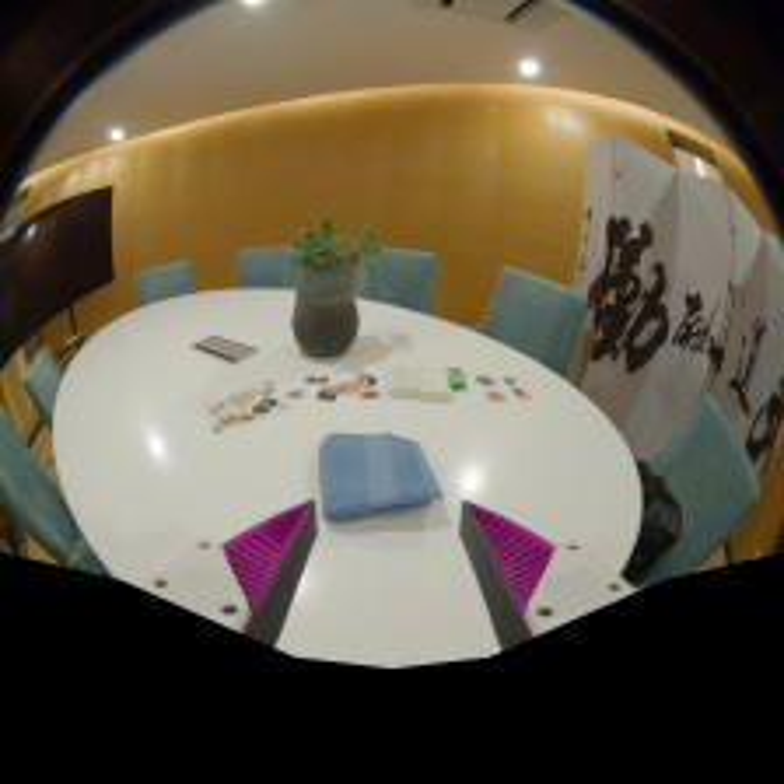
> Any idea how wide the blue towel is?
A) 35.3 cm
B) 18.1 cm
B
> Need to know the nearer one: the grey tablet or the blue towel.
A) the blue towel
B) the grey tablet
A
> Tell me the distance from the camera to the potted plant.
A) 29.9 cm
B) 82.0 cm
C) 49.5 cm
B
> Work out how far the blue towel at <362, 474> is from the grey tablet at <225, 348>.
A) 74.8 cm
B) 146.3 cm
A
